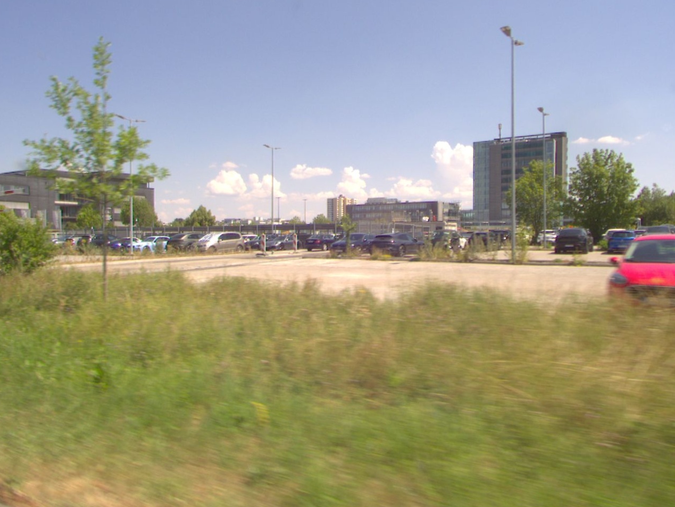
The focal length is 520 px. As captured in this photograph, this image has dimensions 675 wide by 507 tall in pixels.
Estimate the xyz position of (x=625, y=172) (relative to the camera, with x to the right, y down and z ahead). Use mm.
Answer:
(28287, -7665, 50854)

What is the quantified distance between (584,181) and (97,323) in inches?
1993

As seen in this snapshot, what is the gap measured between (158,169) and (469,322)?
568 cm

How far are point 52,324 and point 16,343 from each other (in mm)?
1354

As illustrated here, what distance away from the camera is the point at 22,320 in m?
7.97

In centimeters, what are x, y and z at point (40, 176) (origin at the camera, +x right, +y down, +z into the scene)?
(-522, -130, 921)

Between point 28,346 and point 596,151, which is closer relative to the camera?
point 28,346

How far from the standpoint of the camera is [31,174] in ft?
30.6

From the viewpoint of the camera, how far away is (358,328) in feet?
24.3

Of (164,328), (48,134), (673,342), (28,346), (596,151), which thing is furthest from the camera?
(596,151)

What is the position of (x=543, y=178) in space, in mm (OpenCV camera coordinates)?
(22018, -7717, 55357)

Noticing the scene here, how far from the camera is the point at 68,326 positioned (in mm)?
7686

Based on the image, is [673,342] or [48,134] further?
[48,134]

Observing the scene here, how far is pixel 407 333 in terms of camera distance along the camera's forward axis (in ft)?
22.1

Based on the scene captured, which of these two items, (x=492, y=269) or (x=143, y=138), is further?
(x=492, y=269)

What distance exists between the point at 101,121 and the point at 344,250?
22.5 meters

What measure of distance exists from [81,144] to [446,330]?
687 cm

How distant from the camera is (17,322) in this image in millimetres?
7941

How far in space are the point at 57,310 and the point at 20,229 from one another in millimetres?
9119

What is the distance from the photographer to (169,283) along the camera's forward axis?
1107 cm

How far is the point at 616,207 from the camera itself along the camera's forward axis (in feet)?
168

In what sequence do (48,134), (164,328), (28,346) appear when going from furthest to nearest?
(48,134), (164,328), (28,346)

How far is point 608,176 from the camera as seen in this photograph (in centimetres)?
4875
